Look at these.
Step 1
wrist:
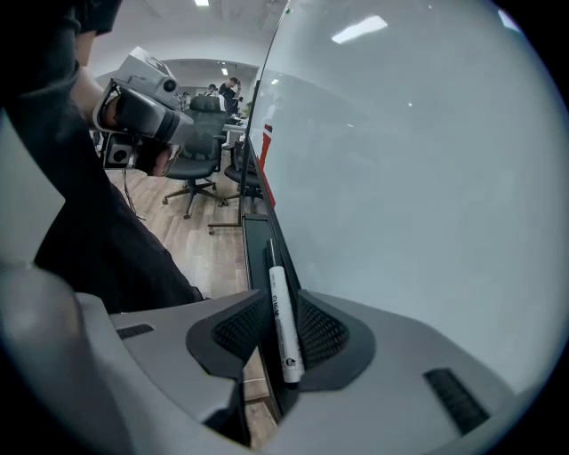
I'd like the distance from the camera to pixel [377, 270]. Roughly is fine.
Roughly 6 centimeters.

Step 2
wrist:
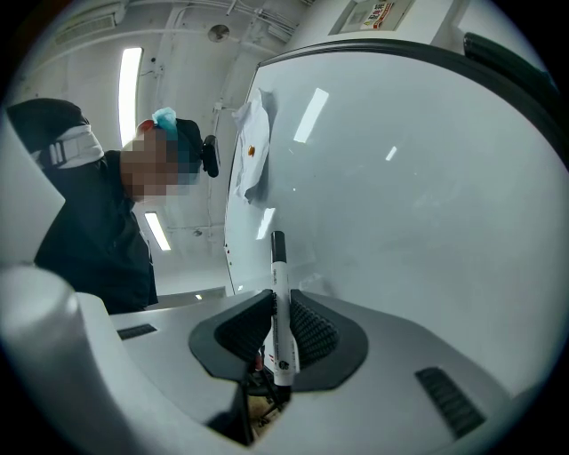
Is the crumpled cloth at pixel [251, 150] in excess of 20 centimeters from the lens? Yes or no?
Yes.

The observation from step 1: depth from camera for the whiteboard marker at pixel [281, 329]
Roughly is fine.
It's roughly 10 centimeters from the lens.

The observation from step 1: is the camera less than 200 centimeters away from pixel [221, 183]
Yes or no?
Yes.

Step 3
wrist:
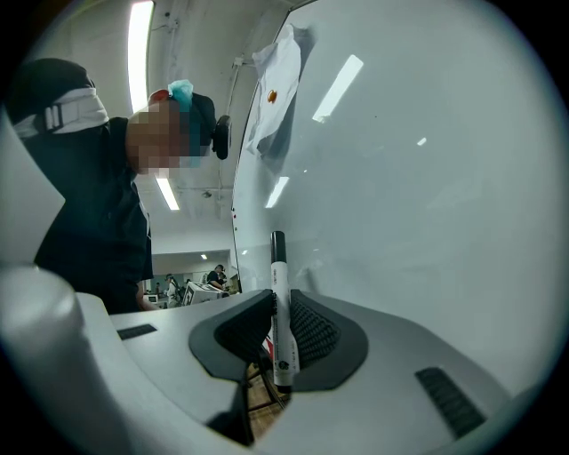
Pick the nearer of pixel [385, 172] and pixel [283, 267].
That would be pixel [385, 172].

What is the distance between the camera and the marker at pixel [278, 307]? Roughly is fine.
About 11 centimeters from the camera.

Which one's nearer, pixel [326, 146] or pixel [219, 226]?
Pixel [326, 146], it seems.

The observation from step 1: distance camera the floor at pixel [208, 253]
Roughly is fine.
I'd say 94 centimeters.

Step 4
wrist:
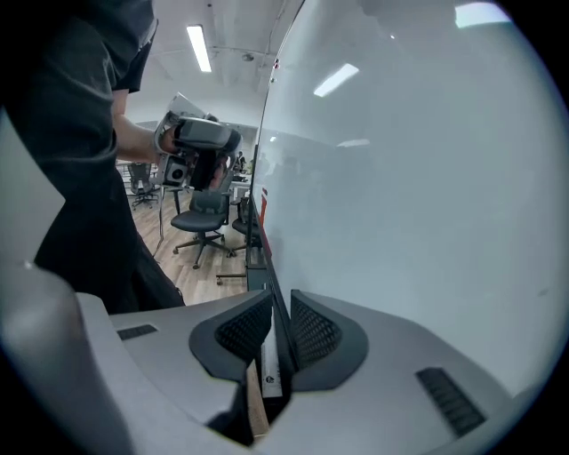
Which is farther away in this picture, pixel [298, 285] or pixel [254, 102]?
Farther: pixel [254, 102]

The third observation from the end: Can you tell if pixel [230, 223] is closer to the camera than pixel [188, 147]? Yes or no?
No.

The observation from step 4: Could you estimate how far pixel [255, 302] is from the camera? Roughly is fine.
8 centimeters, roughly.

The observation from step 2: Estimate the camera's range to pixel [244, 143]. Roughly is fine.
Roughly 39 centimeters from the viewpoint.

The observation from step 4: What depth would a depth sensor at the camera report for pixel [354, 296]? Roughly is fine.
I'd estimate 8 centimeters.

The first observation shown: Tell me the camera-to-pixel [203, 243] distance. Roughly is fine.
That's 98 centimeters.

